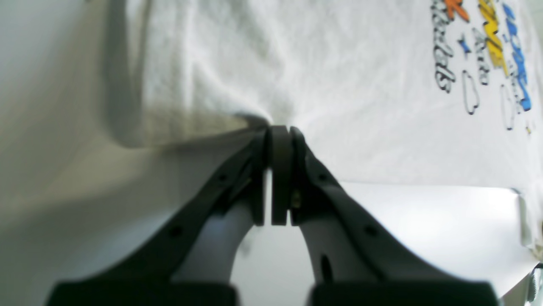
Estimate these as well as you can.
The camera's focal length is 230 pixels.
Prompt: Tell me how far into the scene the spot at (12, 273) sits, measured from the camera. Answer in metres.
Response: Around 0.082 m.

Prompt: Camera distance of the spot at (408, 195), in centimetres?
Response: Around 18.9 cm.

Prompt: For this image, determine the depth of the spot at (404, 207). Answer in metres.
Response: Around 0.186 m.

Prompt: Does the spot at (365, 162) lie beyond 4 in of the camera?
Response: Yes.

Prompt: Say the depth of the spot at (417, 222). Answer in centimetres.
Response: Around 19.2 cm.

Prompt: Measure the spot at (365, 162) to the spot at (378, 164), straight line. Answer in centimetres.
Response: Around 1.3 cm.

